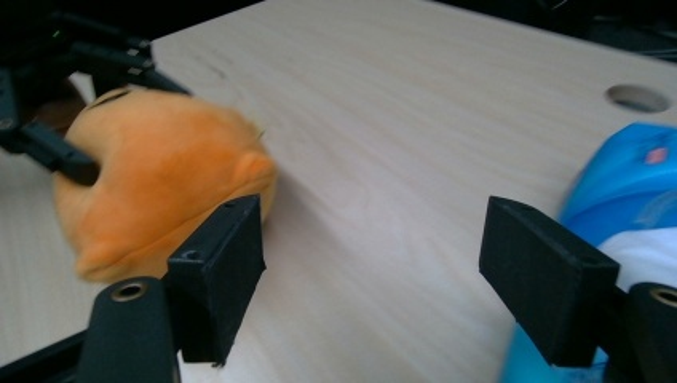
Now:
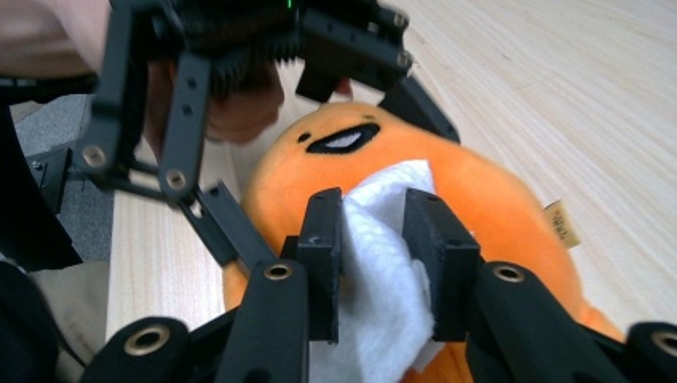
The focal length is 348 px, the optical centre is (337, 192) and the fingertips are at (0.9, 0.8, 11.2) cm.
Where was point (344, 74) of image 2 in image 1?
[122, 81]
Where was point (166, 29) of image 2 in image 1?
out of view
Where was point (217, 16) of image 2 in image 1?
[4, 42]
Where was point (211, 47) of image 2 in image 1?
[4, 59]
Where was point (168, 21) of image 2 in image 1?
out of view
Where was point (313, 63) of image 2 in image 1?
[98, 76]
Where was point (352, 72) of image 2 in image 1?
[124, 78]
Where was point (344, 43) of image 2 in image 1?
[102, 56]
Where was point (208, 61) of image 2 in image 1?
[8, 69]
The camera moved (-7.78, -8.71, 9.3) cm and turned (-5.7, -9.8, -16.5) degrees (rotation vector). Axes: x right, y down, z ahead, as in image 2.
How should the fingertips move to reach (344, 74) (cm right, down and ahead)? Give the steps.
Same point in image 1: (122, 81)
Lens distortion: small
With the camera's turn undone = (122, 81) rotated by (5.7, 9.8, 16.5) degrees = (231, 5)
Disparity in x = 231 − 344 = -113 px
Pixels from centre = 231 − 337 = -106 px
Depth = (focal length × move right − pixels from centre × move ahead) ÷ disparity = (348 × (-7.78) − (-106) × 9.3) ÷ (-113) = (-2707.44 − (-985.8)) ÷ (-113) = -1721.64 ÷ (-113) = 15.2 cm
Right of the camera = (x − centre x) × depth ÷ focal length = (344 − 337) × 15.2 ÷ 348 = 0.3 cm
Down from the camera = (y − centre y) × depth ÷ focal length = (74 − 192) × 15.2 ÷ 348 = -5.2 cm
Offset = (right, down, depth) − fingertips = (0.3, -5.2, 15.2) − (0.9, 0.8, 11.2) = (-0.6, -6.0, 4.0) cm
Between the fingers? no
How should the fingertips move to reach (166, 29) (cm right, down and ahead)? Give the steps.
Same point in image 1: out of view, so can't triangulate
Estimated depth ≈ 12.0 cm
Right of the camera = (x − centre x) × depth ÷ focal length = (166 − 337) × 12.0 ÷ 348 = -5.9 cm
Down from the camera = (y − centre y) × depth ÷ focal length = (29 − 192) × 12.0 ÷ 348 = -5.6 cm
Offset = (right, down, depth) − fingertips = (-5.9, -5.6, 12.0) − (0.9, 0.8, 11.2) = (-6.8, -6.4, 0.8) cm
Between the fingers? no
